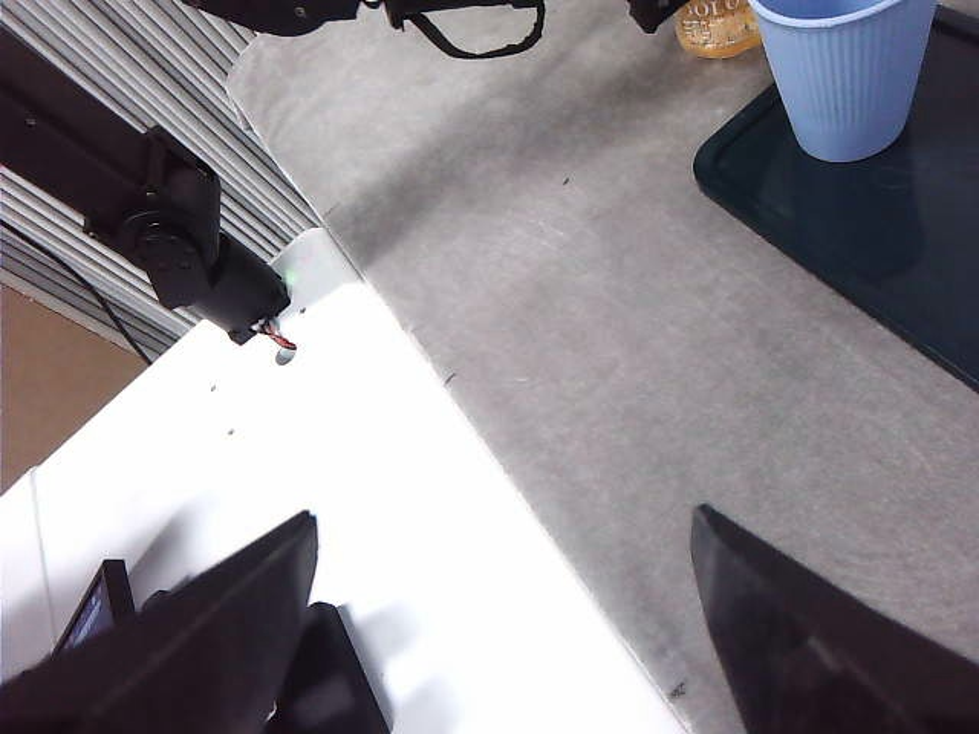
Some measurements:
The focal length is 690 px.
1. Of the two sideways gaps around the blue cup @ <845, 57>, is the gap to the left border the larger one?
yes
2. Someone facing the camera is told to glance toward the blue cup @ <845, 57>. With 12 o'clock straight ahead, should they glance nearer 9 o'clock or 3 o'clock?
9 o'clock
